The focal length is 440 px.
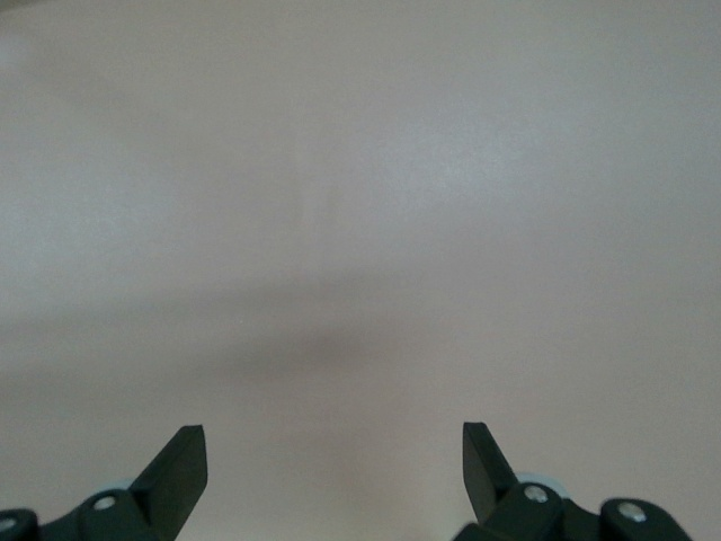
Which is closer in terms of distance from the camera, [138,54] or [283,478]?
[138,54]

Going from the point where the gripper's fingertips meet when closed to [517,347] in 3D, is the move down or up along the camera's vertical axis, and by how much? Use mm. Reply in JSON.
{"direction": "down", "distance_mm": 50}

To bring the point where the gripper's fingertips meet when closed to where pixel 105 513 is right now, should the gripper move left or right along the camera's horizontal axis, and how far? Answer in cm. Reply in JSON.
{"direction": "left", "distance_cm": 4.9}

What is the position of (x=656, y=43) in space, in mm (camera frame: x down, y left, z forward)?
(-299, -383, 565)

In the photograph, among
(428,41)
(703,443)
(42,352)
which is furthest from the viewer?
(42,352)

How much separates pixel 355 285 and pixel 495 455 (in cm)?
51.8

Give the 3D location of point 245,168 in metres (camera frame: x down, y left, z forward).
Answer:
(-0.149, 0.170, 0.626)

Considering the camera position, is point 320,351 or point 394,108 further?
point 320,351

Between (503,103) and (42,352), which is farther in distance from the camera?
(42,352)

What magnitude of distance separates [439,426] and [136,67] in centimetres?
68.8

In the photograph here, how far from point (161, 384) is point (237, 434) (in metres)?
0.142

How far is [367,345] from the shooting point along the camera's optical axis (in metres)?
0.649

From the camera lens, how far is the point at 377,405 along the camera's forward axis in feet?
2.166

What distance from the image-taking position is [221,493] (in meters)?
0.699

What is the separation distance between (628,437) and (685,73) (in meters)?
0.512

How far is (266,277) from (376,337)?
7.31 inches

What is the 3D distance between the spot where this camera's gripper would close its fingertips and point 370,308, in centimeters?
47.7

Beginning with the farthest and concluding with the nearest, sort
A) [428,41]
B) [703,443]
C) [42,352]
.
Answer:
[42,352] > [703,443] > [428,41]

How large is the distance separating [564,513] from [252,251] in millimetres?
588

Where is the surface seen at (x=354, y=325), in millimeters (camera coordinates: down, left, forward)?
(78, 13, 646)

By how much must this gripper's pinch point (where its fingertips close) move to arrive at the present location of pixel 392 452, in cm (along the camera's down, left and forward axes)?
(21.8, -5.6, 50.6)

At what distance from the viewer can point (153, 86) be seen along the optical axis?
0.620m

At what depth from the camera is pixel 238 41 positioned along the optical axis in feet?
1.978

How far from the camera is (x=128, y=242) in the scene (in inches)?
25.75

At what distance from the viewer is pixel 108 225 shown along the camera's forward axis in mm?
653

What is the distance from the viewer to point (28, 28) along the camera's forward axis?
622mm

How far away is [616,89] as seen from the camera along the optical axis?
1.891ft
